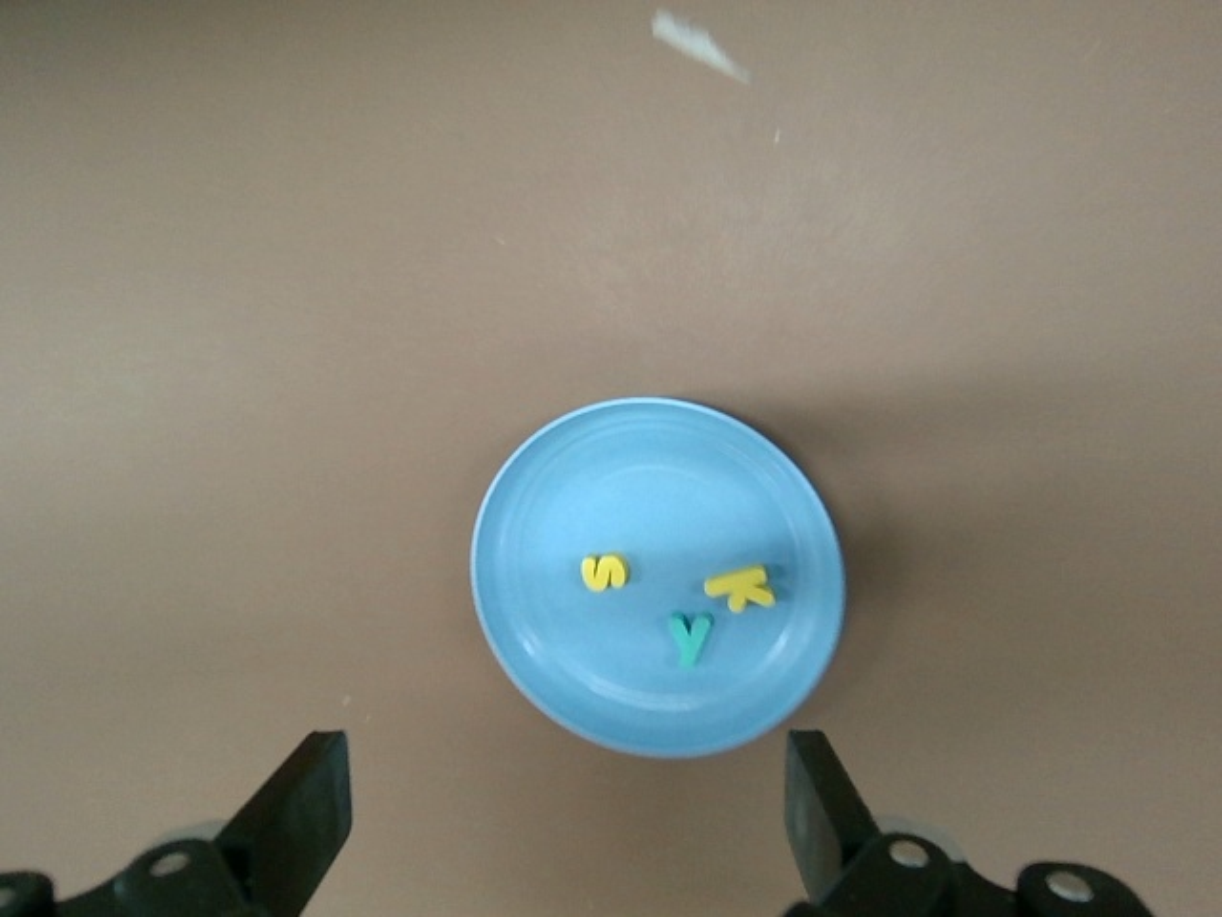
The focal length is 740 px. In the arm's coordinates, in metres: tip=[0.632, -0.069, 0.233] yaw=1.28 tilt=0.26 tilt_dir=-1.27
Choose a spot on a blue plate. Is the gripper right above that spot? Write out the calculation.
Blue plate: pixel (659, 482)
Spot straight below the gripper: (696, 480)
Gap right in the picture ~ -0.019 m
Gap up in the picture ~ -0.002 m
Picture right, in the arm's axes = (cos(yaw), sin(yaw)) = (cos(1.28), sin(1.28)) = (0.287, 0.958)
Picture up, in the arm's axes = (-sin(yaw), cos(yaw)) = (-0.958, 0.287)
Move = gap right * picture right + gap up * picture up = -0.019 * (0.287, 0.958) + (-0.002) * (-0.958, 0.287) = (-0.004, -0.019) m
New position = tip + move = (0.632, -0.069) + (-0.004, -0.019) = (0.628, -0.088) m
Length of the move = sqrt((-0.004)**2 + (-0.019)**2) = 0.019 m
Lined up (within 0.02 m)? 0.019 < 0.02, so yes
